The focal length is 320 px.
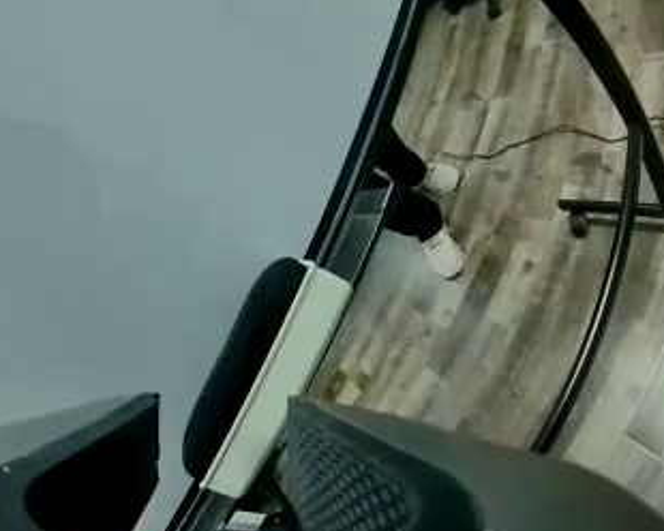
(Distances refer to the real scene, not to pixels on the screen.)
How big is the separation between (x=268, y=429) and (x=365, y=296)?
1.238 metres

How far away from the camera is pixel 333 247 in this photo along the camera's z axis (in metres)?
0.182

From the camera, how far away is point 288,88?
16.3 cm

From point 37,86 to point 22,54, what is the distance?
0.89 inches

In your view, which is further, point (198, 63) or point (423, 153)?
point (423, 153)

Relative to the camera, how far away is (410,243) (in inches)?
49.86

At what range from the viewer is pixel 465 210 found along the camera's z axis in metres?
1.115

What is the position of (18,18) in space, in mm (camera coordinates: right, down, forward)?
(-153, -136, 89)

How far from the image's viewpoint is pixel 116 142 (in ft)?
0.420

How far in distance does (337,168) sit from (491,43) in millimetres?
1526

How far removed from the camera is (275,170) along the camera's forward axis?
0.548 ft

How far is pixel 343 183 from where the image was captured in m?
0.183

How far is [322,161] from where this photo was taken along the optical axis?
178 mm

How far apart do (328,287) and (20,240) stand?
154 mm

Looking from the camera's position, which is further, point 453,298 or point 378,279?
point 378,279

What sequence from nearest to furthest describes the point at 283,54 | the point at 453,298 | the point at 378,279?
the point at 283,54 < the point at 453,298 < the point at 378,279

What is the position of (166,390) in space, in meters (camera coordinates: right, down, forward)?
(-0.089, 0.073, 0.159)

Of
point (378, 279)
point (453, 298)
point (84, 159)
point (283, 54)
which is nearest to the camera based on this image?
point (84, 159)

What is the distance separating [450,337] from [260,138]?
3.204 ft

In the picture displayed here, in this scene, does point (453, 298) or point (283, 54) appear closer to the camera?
point (283, 54)

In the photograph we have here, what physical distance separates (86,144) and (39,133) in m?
0.027

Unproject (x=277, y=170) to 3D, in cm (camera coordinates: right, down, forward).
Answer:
(-2.7, -5.1, 16.8)

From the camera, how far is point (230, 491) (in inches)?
4.68
